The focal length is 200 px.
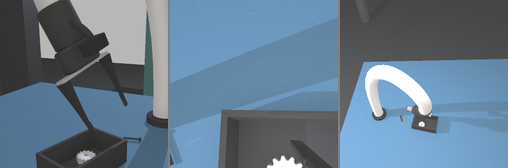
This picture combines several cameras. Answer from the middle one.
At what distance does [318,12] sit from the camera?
0.24m

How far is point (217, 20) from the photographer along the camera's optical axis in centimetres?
26.7

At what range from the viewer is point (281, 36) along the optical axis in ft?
0.80

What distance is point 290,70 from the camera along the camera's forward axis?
0.23m

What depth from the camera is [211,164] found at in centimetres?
22.1

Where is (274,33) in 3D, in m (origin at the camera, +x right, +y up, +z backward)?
(0.025, 0.062, -0.248)

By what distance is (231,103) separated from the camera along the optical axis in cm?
23.5

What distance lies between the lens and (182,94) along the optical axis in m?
0.25

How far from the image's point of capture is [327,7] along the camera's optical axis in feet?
0.80

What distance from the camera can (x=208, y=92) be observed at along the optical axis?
0.798ft

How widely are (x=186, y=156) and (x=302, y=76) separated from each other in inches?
6.43

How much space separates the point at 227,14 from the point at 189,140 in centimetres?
17.2

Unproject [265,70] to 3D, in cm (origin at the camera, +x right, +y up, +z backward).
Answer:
(1.3, 1.6, -23.8)

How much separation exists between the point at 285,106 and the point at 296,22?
0.10 m

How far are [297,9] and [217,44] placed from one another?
10.8 centimetres

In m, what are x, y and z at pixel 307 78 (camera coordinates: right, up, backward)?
(0.058, 0.006, -0.227)
